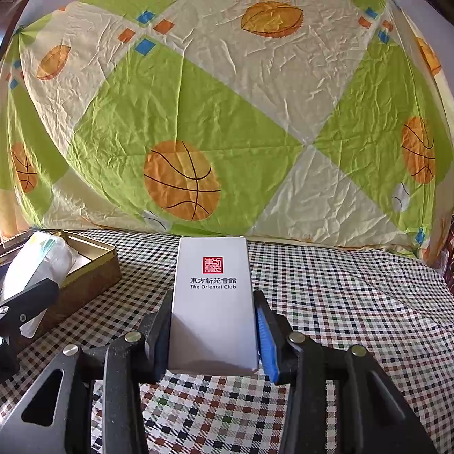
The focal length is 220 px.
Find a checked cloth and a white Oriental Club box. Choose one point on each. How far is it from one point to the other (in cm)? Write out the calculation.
Checked cloth: pixel (388, 303), depth ≈ 23.6 cm
White Oriental Club box: pixel (213, 338), depth ≈ 9.0 cm
Gap in the image plane ≈ 27.2 cm
Depth gap = 23.6 - 9.0 = 14.6 cm
Distance = sqrt(gap in the image plane^2 + depth gap^2) = sqrt(27.2^2 + 14.6^2) = 30.9 cm
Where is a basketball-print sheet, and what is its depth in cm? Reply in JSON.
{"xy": [298, 120], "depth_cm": 32.8}
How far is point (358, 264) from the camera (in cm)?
34.6
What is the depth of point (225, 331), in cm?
9.1
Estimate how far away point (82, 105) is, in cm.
35.2
